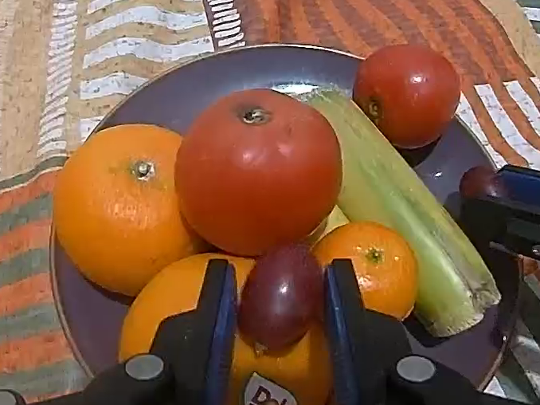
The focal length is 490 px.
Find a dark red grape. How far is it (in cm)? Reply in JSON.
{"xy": [280, 295], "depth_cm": 11.0}
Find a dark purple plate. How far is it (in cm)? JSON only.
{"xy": [155, 108], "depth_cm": 21.9}
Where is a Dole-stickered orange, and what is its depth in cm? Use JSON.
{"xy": [267, 395], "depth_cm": 11.6}
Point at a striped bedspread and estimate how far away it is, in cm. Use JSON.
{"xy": [4, 20], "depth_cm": 24.8}
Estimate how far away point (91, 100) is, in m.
0.223
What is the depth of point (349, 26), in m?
0.288
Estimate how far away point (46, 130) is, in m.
0.213
